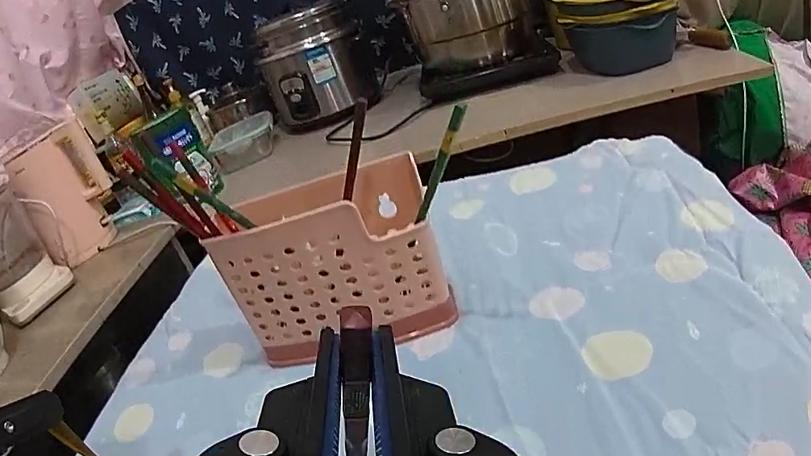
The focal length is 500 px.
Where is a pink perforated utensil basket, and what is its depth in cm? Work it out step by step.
Position in the image: (321, 252)
Edge pixels: (233, 295), (433, 237)
Span in the image = √((433 - 233)² + (295 - 237)²) = 208 px
Actual span ≈ 17.9 cm
Distance = focal length · actual span / span in the image = 500 · 17.9 / 208 = 43.0 cm
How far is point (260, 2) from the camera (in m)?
1.236
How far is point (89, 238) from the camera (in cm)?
83.2
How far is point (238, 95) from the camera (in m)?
1.251
